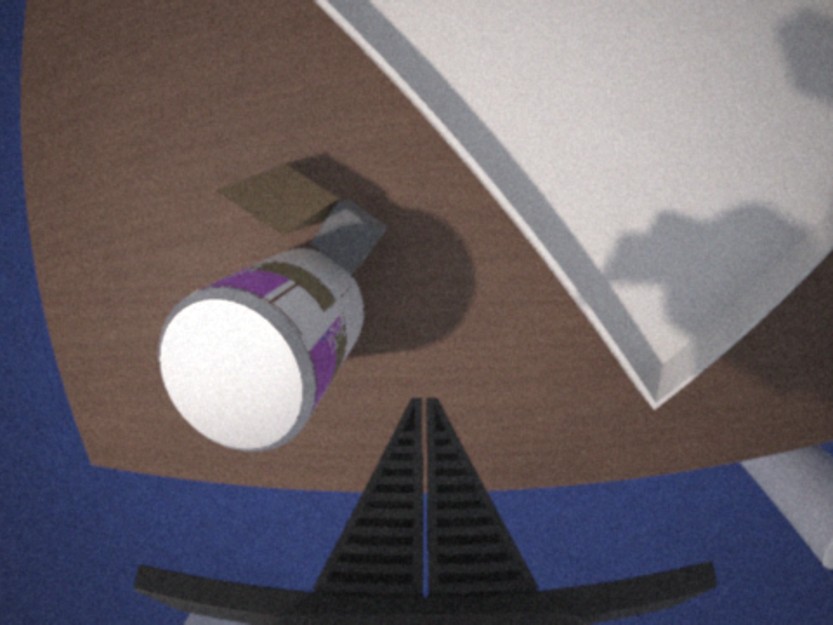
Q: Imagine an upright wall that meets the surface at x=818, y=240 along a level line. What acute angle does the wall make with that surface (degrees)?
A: 1 degree
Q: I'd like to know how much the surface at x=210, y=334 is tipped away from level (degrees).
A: 0 degrees
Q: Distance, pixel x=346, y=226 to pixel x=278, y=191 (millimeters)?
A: 40mm
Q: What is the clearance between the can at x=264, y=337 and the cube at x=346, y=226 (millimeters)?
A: 5mm
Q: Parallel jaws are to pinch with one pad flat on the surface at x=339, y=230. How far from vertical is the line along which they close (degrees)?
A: 0 degrees
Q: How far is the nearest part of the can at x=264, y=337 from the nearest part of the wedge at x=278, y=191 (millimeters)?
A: 17mm
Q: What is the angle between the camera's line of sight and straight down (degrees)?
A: 17 degrees
